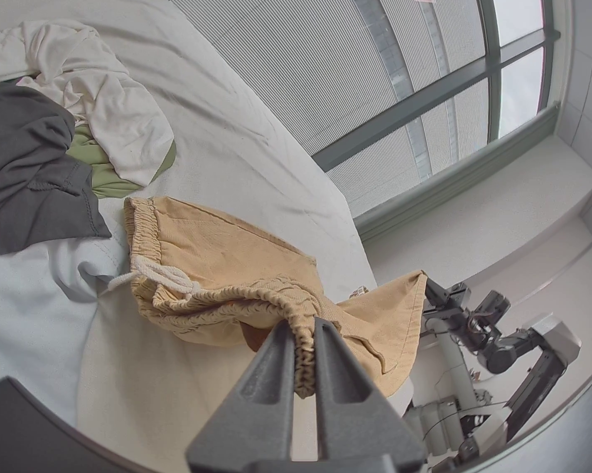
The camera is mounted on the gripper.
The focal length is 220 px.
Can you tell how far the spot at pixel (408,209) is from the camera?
1.83 metres
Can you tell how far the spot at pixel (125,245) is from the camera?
0.20 metres
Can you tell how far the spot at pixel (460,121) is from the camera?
1.31 metres
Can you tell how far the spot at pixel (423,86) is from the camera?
1.12 metres
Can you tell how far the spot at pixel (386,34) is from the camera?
0.83 metres
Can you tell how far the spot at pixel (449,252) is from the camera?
1.73 metres
